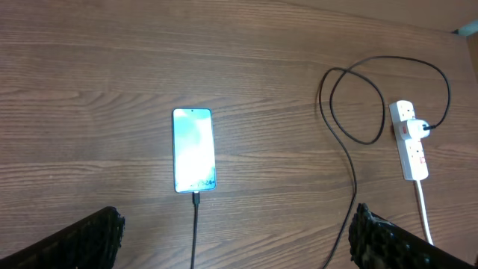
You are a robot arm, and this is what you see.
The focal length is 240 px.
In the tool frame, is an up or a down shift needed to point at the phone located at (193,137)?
down
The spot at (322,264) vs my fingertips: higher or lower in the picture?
lower
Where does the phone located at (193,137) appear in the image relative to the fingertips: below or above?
above
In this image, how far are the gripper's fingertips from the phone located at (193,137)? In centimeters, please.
approximately 37.9 centimeters
